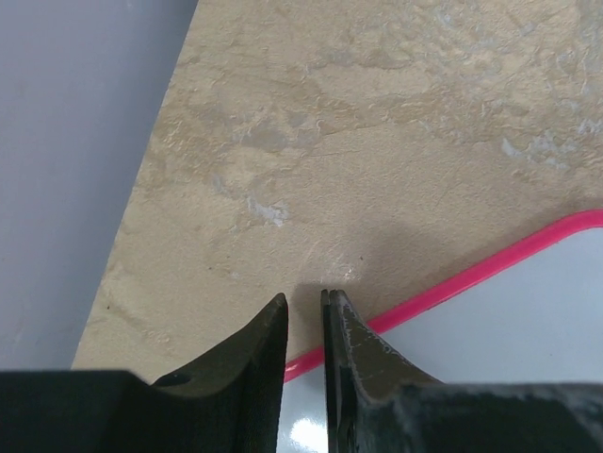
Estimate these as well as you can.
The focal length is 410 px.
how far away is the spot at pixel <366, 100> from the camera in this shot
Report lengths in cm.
15
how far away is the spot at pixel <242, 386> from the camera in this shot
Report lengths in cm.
7
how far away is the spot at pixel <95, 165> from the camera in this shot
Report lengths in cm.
19
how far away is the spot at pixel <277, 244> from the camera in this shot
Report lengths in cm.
16
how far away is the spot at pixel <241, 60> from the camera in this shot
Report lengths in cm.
17
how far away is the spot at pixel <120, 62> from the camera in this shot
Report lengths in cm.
18
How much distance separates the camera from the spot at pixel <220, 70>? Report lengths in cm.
17
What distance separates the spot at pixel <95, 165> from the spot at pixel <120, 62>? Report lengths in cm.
5
